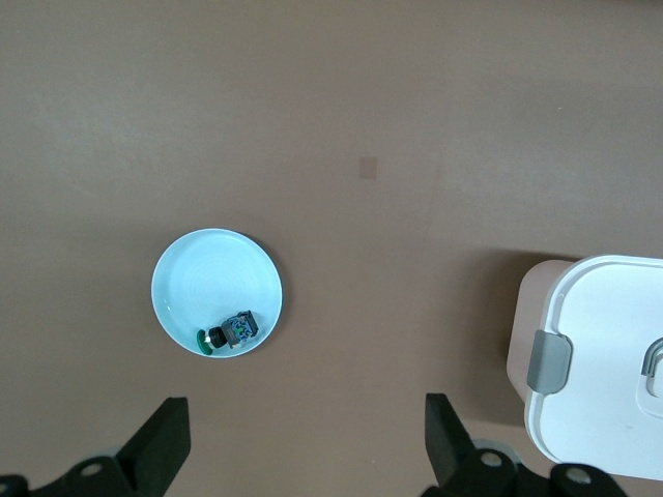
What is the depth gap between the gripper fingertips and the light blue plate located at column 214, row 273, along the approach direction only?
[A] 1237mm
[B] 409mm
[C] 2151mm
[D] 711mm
B
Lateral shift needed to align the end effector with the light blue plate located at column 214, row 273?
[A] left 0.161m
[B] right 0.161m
A
